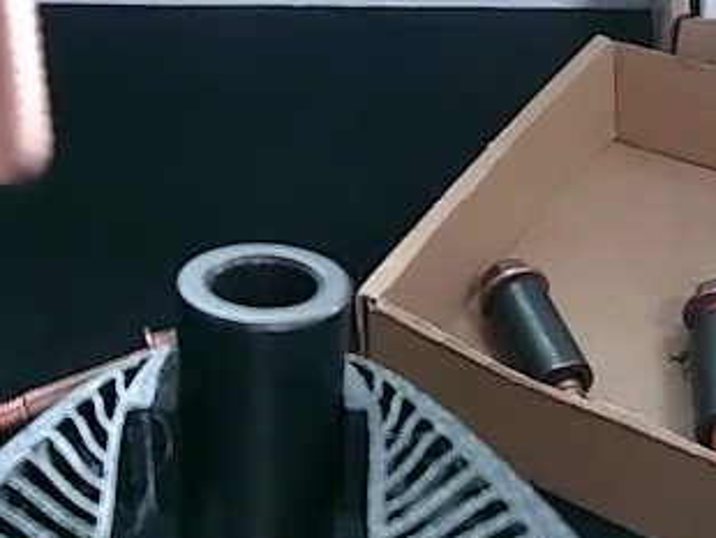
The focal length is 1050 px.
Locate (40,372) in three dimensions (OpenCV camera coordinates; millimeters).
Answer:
(-97, 32, 315)

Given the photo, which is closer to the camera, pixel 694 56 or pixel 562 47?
pixel 694 56

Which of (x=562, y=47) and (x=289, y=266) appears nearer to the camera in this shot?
(x=289, y=266)

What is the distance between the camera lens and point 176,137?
40.7 centimetres

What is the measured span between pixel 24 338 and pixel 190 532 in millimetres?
216

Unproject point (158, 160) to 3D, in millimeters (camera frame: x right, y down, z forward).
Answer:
(-77, -42, 396)

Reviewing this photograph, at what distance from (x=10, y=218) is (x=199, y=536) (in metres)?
0.273

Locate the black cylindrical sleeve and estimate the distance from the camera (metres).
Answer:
(264, 442), 0.119 metres

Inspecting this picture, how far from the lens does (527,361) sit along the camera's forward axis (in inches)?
11.41

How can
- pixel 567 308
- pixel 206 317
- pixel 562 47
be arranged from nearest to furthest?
1. pixel 206 317
2. pixel 567 308
3. pixel 562 47

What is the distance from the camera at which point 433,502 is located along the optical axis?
10.6 cm

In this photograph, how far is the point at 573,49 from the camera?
0.439 meters

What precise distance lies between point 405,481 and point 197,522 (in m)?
0.031

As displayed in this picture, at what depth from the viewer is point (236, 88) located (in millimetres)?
432

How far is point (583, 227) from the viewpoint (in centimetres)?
34.9

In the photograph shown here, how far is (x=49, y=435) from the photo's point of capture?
0.110 m

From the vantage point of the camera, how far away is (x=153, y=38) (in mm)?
468

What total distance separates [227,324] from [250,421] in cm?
1.2
